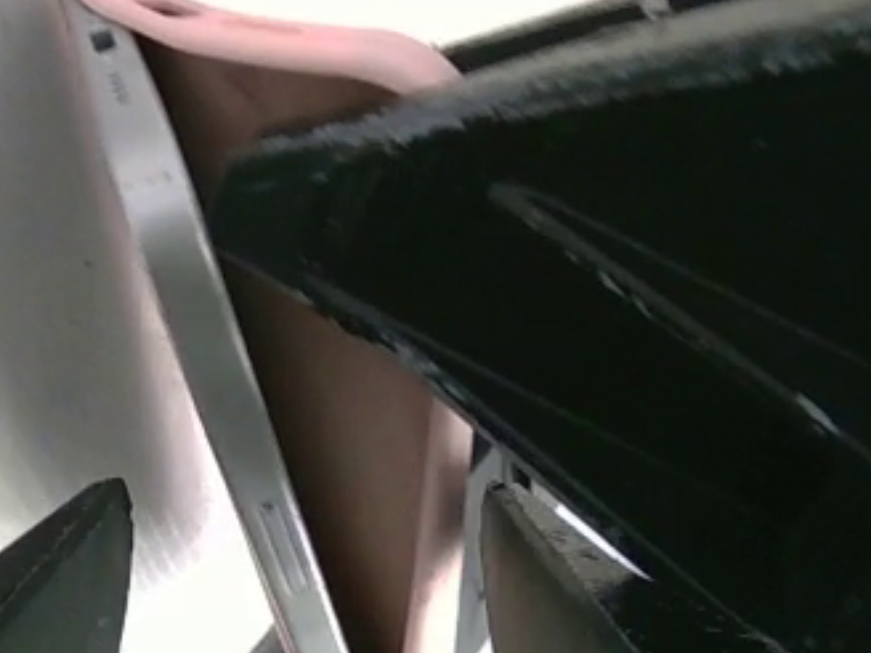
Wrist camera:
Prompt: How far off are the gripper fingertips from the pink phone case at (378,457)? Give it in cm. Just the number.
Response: 2.1

